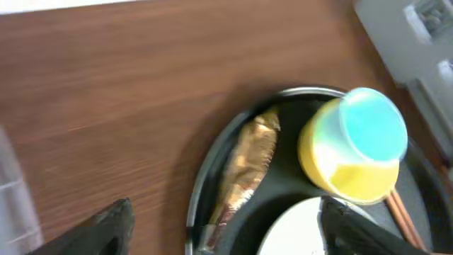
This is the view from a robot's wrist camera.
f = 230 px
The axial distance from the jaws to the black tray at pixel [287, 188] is 5.8 inches.
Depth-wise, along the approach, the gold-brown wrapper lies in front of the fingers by 5.0 inches.
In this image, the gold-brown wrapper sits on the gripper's right.
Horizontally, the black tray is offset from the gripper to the right.
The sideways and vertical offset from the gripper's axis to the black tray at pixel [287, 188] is 2.9 inches to the right and 4.6 inches down.
